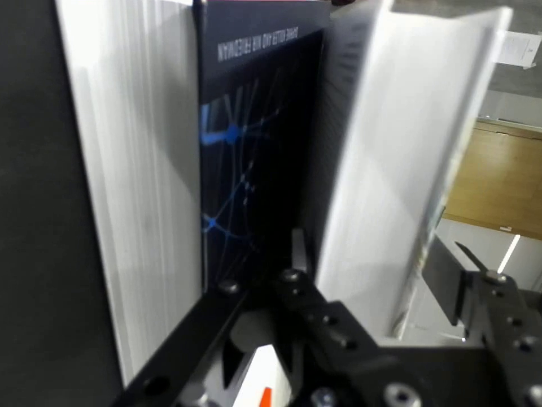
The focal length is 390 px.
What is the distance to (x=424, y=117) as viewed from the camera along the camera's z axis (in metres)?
0.122

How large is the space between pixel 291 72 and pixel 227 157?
7.9cm

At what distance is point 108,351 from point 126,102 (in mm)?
122

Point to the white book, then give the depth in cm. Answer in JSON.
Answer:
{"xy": [399, 141], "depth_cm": 12.5}

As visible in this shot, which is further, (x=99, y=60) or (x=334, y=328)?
(x=99, y=60)

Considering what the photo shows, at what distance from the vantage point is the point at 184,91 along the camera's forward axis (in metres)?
0.122

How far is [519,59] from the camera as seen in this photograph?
261.3 centimetres

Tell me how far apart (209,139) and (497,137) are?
3900 millimetres

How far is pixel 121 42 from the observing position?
12.5cm

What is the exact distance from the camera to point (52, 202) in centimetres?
13.6

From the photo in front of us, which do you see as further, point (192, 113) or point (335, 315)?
point (192, 113)

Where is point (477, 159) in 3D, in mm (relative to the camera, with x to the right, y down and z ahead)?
(1940, -415, 3518)

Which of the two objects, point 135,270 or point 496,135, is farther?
point 496,135

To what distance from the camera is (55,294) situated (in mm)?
147

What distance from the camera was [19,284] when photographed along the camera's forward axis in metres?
0.131

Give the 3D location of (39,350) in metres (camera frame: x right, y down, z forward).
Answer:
(-0.084, 0.054, 0.146)

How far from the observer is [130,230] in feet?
0.529

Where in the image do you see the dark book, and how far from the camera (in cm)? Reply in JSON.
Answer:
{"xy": [252, 170], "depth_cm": 17.4}

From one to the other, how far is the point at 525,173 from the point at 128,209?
4091 millimetres
